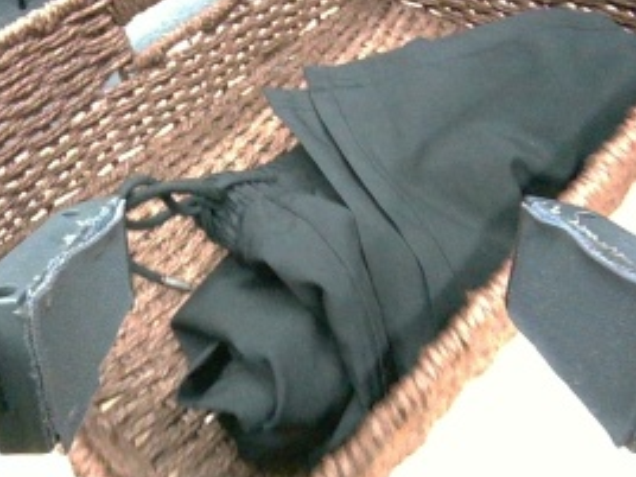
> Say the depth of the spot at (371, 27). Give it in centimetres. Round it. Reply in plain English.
42 centimetres, roughly.
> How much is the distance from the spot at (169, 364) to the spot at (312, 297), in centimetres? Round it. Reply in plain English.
My estimate is 11 centimetres.
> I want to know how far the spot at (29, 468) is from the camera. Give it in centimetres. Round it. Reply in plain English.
Somewhere near 24 centimetres.
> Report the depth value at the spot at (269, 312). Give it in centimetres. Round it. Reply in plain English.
Looks like 20 centimetres.
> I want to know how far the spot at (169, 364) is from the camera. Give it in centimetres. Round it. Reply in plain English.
Roughly 27 centimetres.
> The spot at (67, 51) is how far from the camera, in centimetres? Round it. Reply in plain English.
Its depth is about 27 centimetres.
